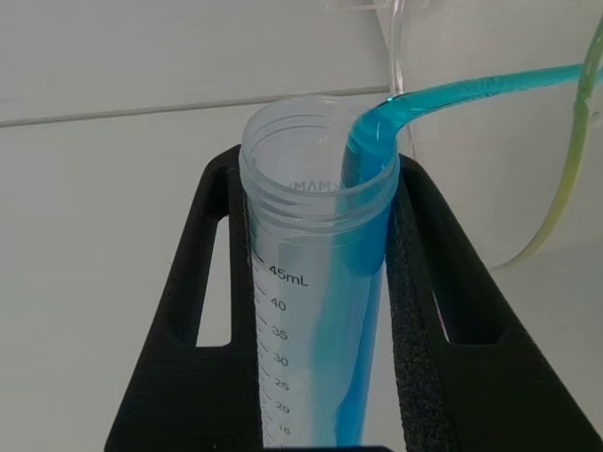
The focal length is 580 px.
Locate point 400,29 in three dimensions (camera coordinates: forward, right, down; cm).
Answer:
(41.3, 7.2, -14.3)

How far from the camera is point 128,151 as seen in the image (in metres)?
0.392

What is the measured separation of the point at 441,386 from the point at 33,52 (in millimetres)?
419

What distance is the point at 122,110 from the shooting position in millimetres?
402

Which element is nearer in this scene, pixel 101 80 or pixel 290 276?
pixel 290 276

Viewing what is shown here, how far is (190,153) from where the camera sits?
399 millimetres

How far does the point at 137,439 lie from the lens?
6.8 centimetres

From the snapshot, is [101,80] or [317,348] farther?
[101,80]

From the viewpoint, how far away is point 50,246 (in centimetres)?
36.3

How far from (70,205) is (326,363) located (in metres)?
0.293

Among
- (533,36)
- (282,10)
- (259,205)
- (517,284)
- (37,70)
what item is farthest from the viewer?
(282,10)

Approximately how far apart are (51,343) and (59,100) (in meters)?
0.170

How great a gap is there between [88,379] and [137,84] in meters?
0.207

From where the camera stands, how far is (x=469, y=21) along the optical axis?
1.077 feet

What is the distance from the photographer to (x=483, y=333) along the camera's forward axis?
0.287 feet

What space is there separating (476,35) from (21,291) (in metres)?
0.313

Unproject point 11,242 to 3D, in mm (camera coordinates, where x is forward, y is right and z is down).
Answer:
(359, -187, 11)

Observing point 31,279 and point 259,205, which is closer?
point 259,205

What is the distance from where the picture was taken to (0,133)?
14.98 inches

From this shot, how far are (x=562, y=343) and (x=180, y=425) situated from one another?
279mm

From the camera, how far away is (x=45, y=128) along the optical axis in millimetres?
388

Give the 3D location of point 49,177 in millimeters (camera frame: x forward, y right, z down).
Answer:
(377, -170, -33)

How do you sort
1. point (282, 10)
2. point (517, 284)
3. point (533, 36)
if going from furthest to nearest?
point (282, 10) → point (517, 284) → point (533, 36)
